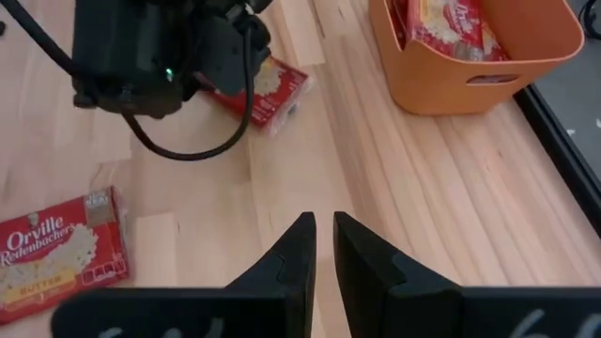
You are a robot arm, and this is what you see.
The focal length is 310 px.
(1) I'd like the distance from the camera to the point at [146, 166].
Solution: 35.2 cm
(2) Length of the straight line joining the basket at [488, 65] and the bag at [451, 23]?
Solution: 12.3 cm
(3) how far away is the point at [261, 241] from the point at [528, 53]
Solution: 39.9 cm
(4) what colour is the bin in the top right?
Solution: the bin is orange.
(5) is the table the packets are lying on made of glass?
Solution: no, it looks like wood
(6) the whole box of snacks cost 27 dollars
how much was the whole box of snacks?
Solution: 27 dollars
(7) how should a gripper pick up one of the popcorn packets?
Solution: gently, without crushing it
